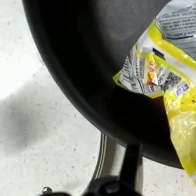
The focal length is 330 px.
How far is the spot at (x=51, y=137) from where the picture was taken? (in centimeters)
roughly 35.8 cm
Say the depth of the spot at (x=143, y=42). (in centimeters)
roughly 22.8 cm
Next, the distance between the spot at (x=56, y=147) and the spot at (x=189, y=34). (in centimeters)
roughly 20.1 cm
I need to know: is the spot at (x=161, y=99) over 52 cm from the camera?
no
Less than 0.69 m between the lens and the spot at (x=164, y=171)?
yes
